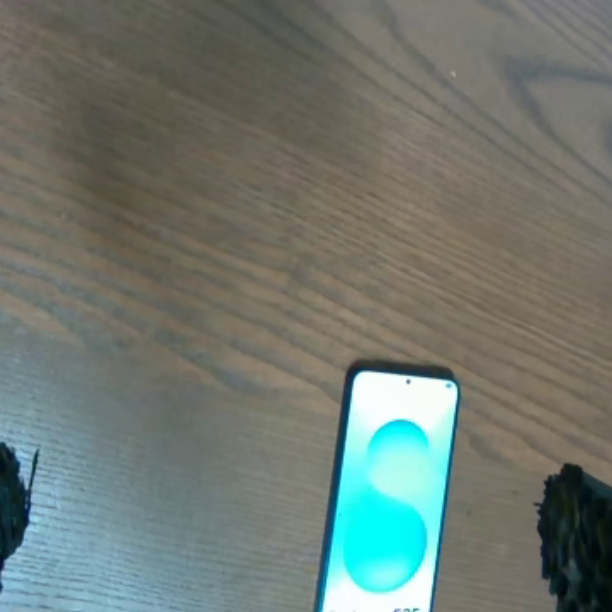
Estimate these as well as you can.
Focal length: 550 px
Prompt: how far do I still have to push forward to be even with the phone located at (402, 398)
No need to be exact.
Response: 20 cm

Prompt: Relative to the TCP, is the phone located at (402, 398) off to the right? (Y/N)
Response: Y

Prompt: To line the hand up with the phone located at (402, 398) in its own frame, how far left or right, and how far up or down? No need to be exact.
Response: right by 7 cm, down by 12 cm

